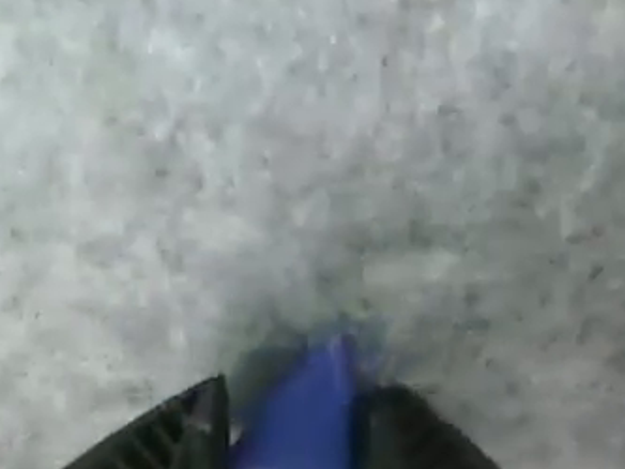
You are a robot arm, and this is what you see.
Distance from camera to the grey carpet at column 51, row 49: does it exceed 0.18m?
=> No.
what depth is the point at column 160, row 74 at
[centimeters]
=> 10.9cm.
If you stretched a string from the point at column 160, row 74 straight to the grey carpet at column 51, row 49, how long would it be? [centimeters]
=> 1.4cm.
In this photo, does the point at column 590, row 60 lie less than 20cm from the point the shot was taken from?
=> Yes.
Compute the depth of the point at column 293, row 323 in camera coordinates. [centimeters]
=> 11.6cm.
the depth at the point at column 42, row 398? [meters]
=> 0.121m.
